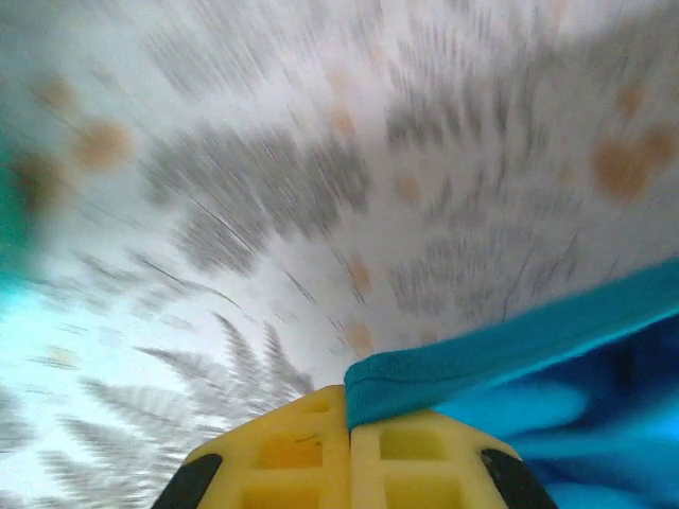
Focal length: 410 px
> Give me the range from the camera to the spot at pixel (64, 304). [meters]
It's about 0.216 meters away.
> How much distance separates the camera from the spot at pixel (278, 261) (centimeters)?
23.7 centimeters from the camera.
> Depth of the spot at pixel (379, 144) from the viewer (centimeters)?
About 25.8 centimeters.
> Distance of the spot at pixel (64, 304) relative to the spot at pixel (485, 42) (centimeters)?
They're about 30.8 centimeters apart.
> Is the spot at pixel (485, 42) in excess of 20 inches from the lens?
nope
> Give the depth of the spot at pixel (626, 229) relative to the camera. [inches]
The depth is 10.8 inches.
